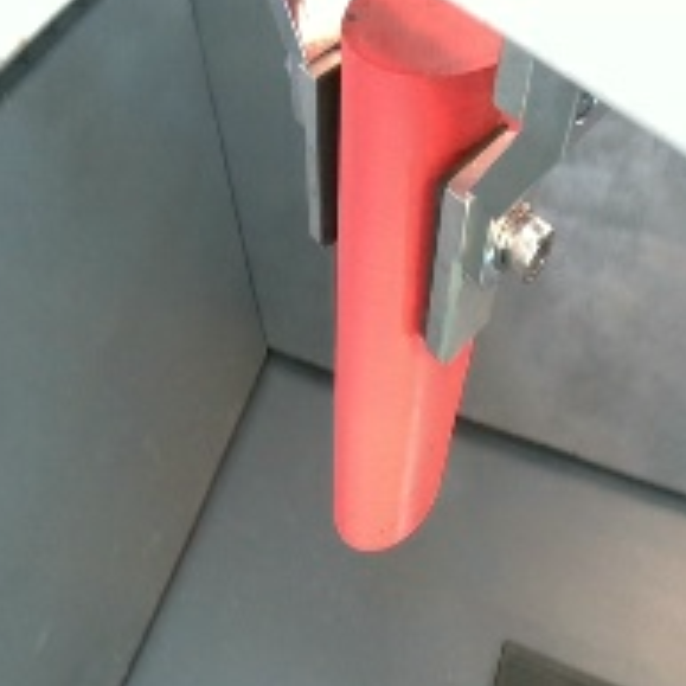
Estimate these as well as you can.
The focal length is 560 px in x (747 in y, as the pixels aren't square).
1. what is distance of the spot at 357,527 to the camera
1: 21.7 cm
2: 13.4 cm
1
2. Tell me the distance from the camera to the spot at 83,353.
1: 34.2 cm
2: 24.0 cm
1
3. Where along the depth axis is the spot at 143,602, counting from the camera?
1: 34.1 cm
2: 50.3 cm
1
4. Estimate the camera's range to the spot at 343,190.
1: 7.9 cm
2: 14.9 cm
2
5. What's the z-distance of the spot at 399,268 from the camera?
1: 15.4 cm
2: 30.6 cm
1
